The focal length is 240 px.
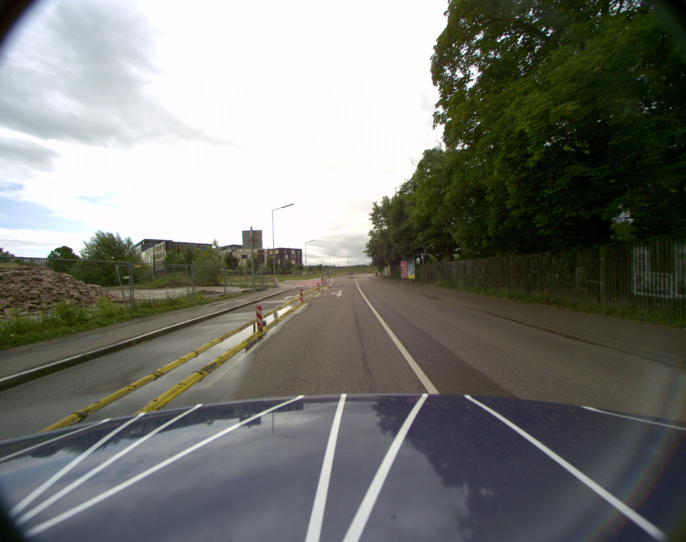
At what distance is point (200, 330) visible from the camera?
7.79 m

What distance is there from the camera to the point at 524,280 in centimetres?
1035

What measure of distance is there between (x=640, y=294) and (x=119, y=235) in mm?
53688

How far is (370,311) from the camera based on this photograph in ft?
32.8

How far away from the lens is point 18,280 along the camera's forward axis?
36.7 ft

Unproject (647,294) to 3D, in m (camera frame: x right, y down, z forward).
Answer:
(7.71, 0.52, 6.13)

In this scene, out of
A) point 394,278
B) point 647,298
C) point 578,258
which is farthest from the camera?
point 394,278

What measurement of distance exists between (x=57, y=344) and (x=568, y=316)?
45.2 ft

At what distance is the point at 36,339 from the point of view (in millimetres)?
5875

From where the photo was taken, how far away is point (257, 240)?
1897 cm

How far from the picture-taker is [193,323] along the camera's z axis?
8.40m

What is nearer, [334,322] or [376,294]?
[334,322]

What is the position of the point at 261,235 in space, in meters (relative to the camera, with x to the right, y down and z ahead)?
(-6.56, -3.01, 19.02)

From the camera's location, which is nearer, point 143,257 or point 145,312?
point 145,312

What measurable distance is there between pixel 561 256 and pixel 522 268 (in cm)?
219

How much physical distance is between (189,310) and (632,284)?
1569cm

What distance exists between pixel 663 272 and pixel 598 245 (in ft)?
10.2

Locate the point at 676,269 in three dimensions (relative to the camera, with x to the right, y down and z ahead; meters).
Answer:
(7.68, -0.11, 5.57)

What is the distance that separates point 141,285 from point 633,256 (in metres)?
44.3

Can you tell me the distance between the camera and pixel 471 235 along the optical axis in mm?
10619

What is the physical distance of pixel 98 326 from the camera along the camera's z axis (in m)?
7.19

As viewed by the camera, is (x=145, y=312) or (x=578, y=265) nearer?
(x=578, y=265)

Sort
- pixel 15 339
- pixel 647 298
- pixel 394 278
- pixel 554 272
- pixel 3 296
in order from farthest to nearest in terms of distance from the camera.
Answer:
pixel 394 278, pixel 3 296, pixel 554 272, pixel 647 298, pixel 15 339
